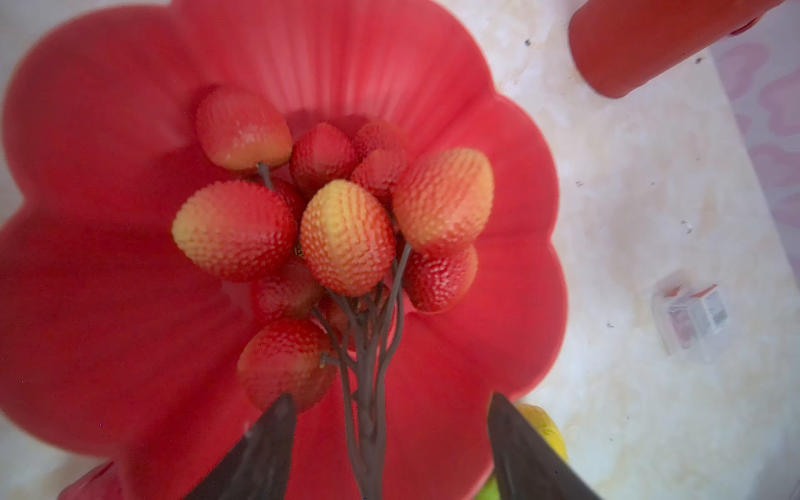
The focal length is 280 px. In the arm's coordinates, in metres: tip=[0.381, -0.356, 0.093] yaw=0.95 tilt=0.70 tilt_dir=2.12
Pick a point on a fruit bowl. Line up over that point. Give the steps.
Fruit bowl: pixel (86, 303)
Going straight down, the gripper lands at: (386, 409)
Gap right in the picture ≈ -0.106 m
Gap up in the picture ≈ 0.033 m
Picture right, in the arm's axes = (cos(yaw), sin(yaw)) = (cos(0.95), sin(0.95)) = (0.582, 0.813)
Picture up, in the arm's axes = (-sin(yaw), cos(yaw)) = (-0.813, 0.582)
Move = gap right × picture right + gap up × picture up = -0.106 × (0.582, 0.813) + 0.033 × (-0.813, 0.582) = (-0.089, -0.067) m
Goal = tip + move = (0.381, -0.356) + (-0.089, -0.067) = (0.292, -0.423) m
Length of the move = √((-0.089)² + (-0.067)²) = 0.111 m
Lined up before the move (within 0.02 m)? 0.111 ≥ 0.02, so no
